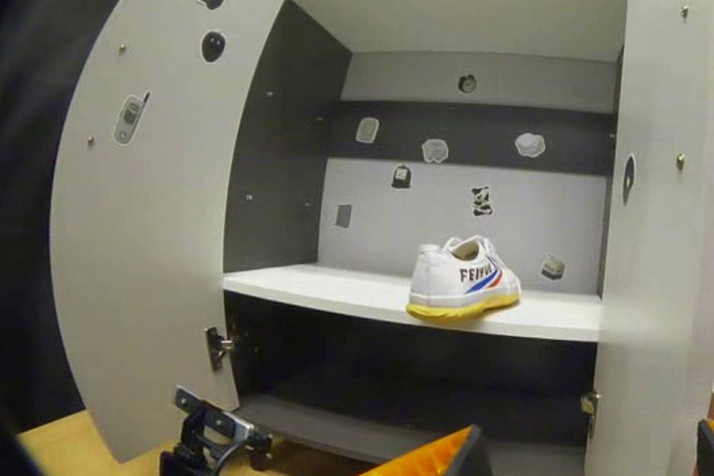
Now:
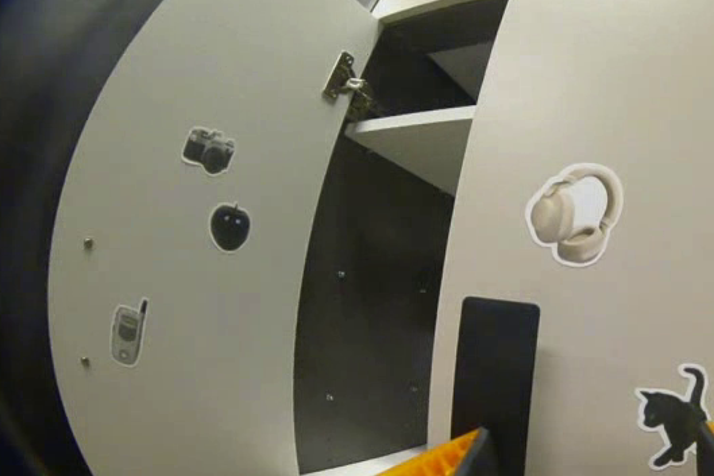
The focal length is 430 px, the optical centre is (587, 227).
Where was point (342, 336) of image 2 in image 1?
[263, 148]
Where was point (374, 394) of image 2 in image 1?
[278, 201]
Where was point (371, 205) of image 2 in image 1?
[296, 46]
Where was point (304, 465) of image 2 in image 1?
[226, 260]
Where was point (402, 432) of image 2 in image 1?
[295, 242]
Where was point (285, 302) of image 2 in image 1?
[235, 110]
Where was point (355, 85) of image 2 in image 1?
out of view
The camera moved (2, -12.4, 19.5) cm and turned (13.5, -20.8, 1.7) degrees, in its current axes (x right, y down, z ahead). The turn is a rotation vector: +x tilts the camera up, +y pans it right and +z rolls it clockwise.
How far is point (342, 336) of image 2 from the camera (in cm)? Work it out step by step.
Same point in image 1: (263, 148)
Lens distortion: too large to triangulate
Depth: about 40.7 cm
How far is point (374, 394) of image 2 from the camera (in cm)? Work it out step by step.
Same point in image 1: (278, 201)
Lens distortion: too large to triangulate
Depth: about 45.4 cm
